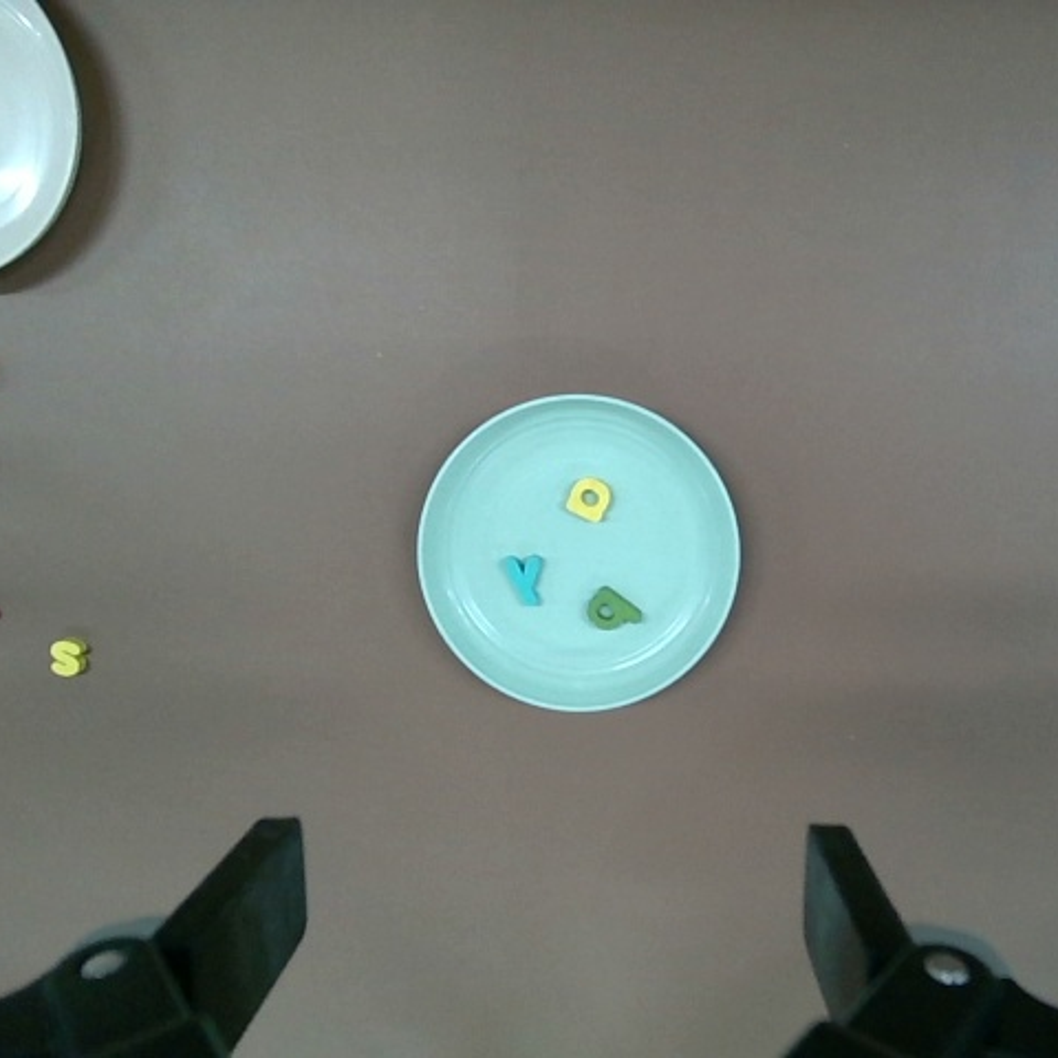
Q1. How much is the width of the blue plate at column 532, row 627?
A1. About 19.9 centimeters

